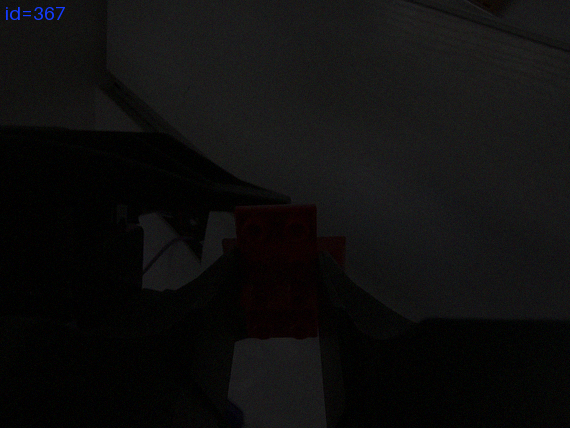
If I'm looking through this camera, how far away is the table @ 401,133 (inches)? 11
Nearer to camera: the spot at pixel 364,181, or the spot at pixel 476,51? spot at pixel 476,51
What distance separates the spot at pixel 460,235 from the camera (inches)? 11
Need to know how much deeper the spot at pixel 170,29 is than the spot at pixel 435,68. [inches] 9
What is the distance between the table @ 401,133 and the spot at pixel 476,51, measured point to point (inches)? 3
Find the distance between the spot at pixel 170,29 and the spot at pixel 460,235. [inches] 18
